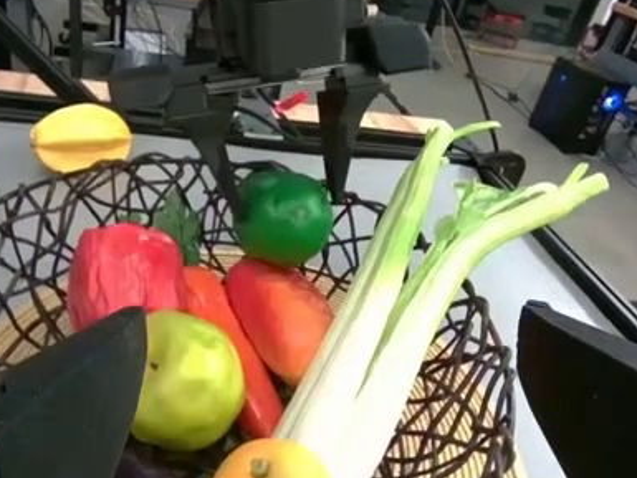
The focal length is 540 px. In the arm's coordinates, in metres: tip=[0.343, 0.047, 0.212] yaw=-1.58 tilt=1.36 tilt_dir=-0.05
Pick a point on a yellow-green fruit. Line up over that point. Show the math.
Yellow-green fruit: at (186, 381)
Spot straight below the gripper: below the image
Offset right in the image ≈ -0.041 m
Offset up in the image ≈ 0.106 m
Image right, in the arm's axes = (cos(yaw), sin(yaw)) = (cos(-1.58), sin(-1.58)) = (-0.009, -1.000)
Image up, in the arm's axes = (-sin(yaw), cos(yaw)) = (1.000, -0.009)
Move = offset right * image right + offset up * image up = -0.041 * (-0.009, -1.000) + 0.106 * (1.000, -0.009) = (0.106, 0.040) m
Goal = tip + move = (0.343, 0.047) + (0.106, 0.040) = (0.449, 0.087) m
Length of the move = sqrt(0.106^2 + 0.040^2) = 0.113 m
Lined up before moving (within 0.02 m)? 0.113 >= 0.02, so no
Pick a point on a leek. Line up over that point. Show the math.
Leek: at (414, 283)
Spot straight below the gripper: below the image
Offset right in the image ≈ 0.082 m
Offset up in the image ≈ 0.174 m
Image right, in the arm's axes = (cos(yaw), sin(yaw)) = (cos(-1.58), sin(-1.58)) = (-0.009, -1.000)
Image up, in the arm's axes = (-sin(yaw), cos(yaw)) = (1.000, -0.009)
Move = offset right * image right + offset up * image up = 0.082 * (-0.009, -1.000) + 0.174 * (1.000, -0.009) = (0.173, -0.084) m
Goal = tip + move = (0.343, 0.047) + (0.173, -0.084) = (0.516, -0.037) m
Length of the move = sqrt(0.173^2 + (-0.084)^2) = 0.192 m
Lined up before moving (within 0.02 m)? 0.192 >= 0.02, so no
